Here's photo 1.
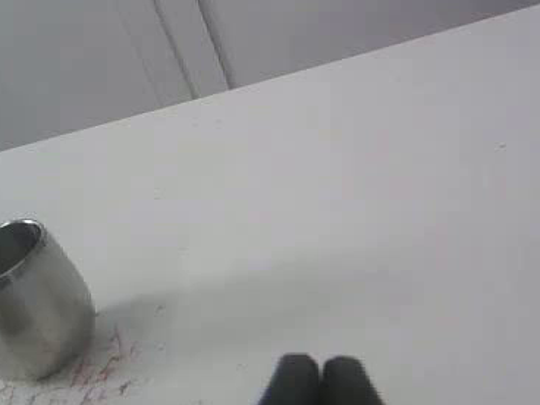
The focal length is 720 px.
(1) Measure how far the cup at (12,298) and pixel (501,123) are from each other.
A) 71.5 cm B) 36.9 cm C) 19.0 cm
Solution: B) 36.9 cm
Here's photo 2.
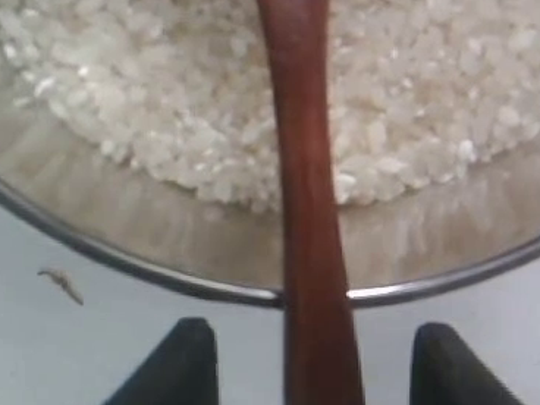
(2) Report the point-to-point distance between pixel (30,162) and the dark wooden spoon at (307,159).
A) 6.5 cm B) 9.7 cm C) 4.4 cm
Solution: C) 4.4 cm
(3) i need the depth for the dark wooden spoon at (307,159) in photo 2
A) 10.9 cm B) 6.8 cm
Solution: A) 10.9 cm
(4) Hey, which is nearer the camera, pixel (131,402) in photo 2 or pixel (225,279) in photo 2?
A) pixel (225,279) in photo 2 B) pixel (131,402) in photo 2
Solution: B) pixel (131,402) in photo 2
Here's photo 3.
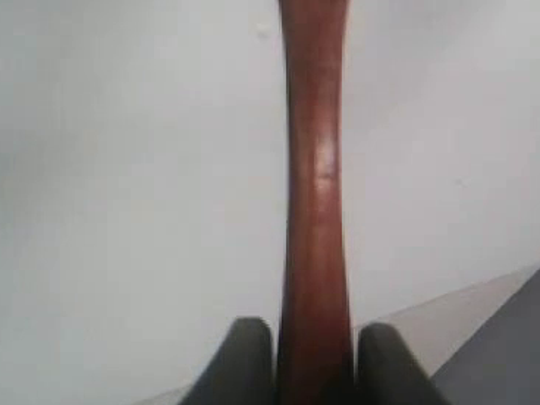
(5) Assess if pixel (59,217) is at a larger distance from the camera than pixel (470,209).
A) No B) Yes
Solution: A) No
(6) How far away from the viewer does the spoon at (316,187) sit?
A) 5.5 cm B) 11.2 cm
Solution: B) 11.2 cm
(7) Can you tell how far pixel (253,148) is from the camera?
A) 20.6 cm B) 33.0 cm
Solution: B) 33.0 cm
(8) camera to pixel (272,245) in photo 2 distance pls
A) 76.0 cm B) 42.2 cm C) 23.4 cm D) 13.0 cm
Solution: D) 13.0 cm
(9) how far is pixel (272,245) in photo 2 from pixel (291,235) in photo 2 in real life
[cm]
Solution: 1.9 cm.
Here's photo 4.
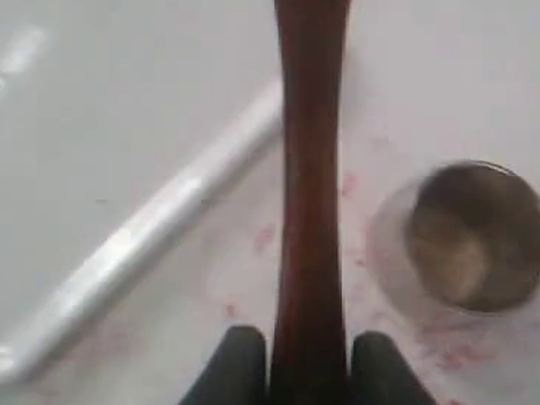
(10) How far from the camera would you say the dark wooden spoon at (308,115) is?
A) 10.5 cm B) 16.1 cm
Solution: A) 10.5 cm
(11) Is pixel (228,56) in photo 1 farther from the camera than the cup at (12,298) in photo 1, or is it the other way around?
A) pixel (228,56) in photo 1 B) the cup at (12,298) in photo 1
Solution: A) pixel (228,56) in photo 1
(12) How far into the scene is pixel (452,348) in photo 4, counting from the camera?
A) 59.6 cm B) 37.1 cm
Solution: B) 37.1 cm
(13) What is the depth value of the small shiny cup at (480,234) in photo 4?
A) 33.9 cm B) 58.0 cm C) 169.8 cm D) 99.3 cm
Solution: A) 33.9 cm
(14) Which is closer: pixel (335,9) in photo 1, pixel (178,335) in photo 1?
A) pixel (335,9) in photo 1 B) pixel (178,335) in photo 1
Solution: B) pixel (178,335) in photo 1
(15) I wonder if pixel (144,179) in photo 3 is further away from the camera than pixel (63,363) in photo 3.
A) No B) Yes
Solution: A) No
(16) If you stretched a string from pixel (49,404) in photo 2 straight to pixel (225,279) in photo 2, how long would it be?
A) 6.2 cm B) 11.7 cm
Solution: B) 11.7 cm
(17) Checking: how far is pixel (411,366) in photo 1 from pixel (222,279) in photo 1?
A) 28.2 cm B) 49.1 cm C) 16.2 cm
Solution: C) 16.2 cm
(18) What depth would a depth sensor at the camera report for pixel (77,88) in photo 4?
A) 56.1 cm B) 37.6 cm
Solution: B) 37.6 cm
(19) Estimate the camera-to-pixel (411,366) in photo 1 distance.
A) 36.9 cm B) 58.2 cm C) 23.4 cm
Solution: A) 36.9 cm
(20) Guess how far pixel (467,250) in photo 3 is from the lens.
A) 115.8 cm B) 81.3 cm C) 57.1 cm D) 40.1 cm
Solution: C) 57.1 cm
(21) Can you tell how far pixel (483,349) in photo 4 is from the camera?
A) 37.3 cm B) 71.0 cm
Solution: A) 37.3 cm
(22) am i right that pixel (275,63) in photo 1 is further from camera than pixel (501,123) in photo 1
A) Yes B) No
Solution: A) Yes
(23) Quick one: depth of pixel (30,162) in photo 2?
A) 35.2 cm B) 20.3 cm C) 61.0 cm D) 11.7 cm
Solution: D) 11.7 cm
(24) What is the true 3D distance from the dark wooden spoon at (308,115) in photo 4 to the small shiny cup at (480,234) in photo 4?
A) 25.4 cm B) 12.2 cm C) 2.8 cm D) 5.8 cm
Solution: A) 25.4 cm
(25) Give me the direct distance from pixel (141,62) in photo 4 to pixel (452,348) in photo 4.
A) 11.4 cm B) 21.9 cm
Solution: B) 21.9 cm
